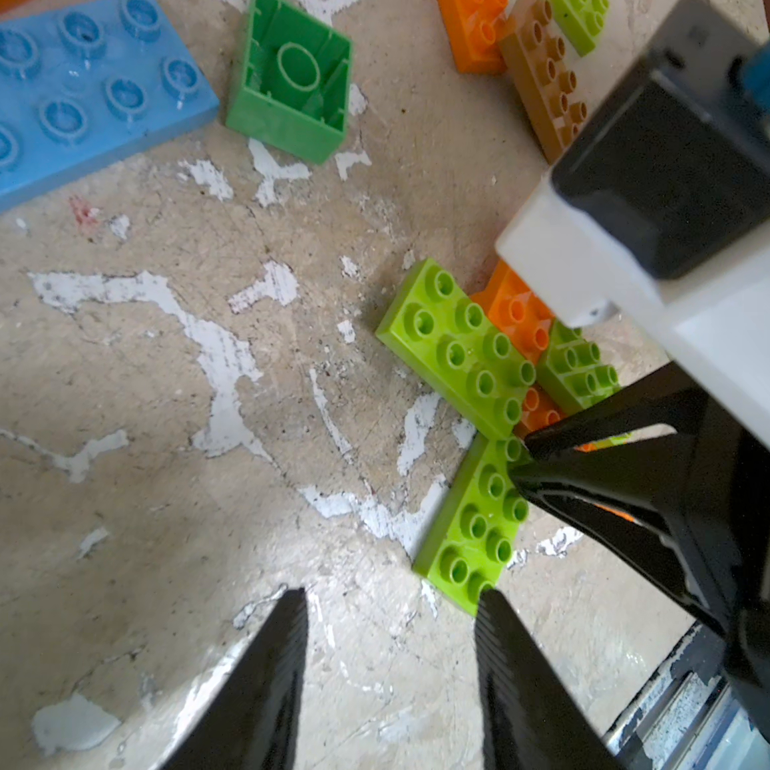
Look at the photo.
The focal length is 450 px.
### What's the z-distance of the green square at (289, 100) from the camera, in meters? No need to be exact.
About 0.13 meters.

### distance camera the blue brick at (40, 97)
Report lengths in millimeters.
About 105 millimeters.

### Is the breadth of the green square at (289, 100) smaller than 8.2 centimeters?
Yes.

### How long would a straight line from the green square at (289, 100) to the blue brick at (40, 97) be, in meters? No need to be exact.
About 0.06 meters.

